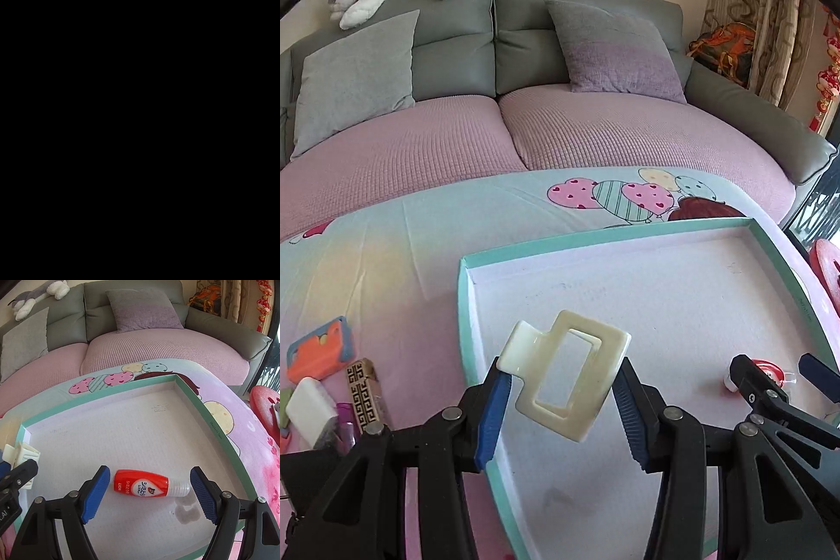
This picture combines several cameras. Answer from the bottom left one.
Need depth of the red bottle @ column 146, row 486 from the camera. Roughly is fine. It's roughly 0.11 m from the lens.
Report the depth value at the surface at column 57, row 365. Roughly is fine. Roughly 0.40 m.
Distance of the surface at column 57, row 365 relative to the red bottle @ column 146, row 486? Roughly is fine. Estimated: 0.51 m.
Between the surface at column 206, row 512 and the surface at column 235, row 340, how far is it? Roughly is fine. The distance is about 0.81 m.
